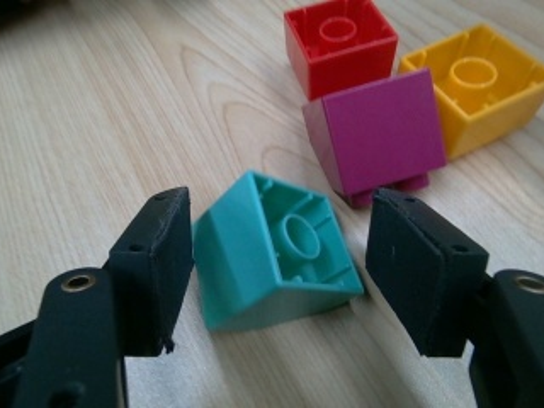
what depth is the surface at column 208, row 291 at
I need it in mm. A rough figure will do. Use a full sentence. The surface at column 208, row 291 lies at roughly 94mm from the camera.
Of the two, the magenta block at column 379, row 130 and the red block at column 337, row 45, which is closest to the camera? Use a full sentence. Looking at the magenta block at column 379, row 130 and the red block at column 337, row 45, what sits nearer the lens is the magenta block.
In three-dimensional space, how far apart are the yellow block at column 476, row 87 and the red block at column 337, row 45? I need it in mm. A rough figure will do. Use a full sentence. The distance of the yellow block at column 476, row 87 from the red block at column 337, row 45 is about 47mm.
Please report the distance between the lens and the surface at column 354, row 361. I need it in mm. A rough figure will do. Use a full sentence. The distance from the camera to the surface at column 354, row 361 comes out to 97mm.
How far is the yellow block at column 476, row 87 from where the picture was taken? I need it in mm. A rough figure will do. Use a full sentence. The image puts the yellow block at column 476, row 87 at a depth of 112mm.
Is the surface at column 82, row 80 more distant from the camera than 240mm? no
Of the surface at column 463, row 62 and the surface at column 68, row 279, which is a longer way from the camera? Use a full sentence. For the surface at column 463, row 62 versus the surface at column 68, row 279, the deeper object is the surface at column 463, row 62.
